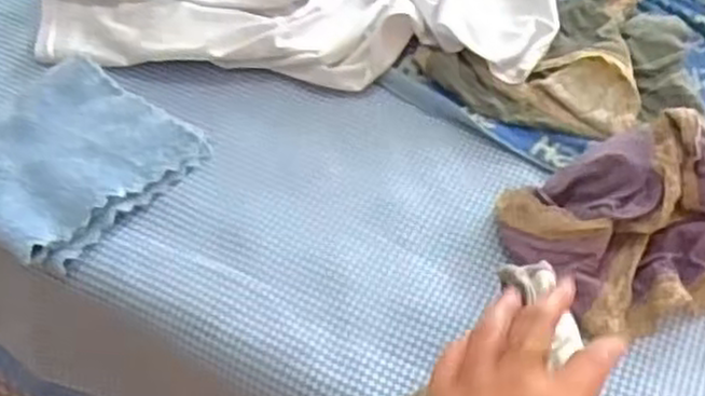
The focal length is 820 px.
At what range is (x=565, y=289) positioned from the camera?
1.401 ft

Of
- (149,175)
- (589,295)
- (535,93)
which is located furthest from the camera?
(535,93)

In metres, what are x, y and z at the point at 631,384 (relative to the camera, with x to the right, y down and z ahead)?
(0.170, 0.114, 0.490)

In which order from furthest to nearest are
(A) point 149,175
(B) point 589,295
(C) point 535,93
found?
(C) point 535,93 > (A) point 149,175 > (B) point 589,295

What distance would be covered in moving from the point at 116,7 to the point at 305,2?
0.155m

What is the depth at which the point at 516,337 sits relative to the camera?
39.4 cm

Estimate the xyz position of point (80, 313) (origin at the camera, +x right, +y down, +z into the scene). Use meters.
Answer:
(-0.195, 0.083, 0.609)

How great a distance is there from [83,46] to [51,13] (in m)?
0.061

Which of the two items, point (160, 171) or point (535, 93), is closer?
point (160, 171)

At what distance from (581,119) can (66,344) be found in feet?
1.352

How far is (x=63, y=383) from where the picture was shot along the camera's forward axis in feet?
1.948

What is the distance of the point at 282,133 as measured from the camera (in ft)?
2.008

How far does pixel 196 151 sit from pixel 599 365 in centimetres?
32.2

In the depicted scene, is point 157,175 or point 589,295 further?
point 157,175

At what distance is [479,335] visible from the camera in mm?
411

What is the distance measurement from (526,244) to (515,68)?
17.9cm

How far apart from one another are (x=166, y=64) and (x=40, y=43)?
10.8 centimetres

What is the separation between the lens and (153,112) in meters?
0.595

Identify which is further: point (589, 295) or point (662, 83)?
point (662, 83)

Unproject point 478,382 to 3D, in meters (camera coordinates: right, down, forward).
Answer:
(0.059, 0.086, 0.383)

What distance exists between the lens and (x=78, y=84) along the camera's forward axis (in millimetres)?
607

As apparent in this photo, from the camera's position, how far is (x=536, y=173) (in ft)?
1.938

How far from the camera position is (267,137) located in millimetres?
609
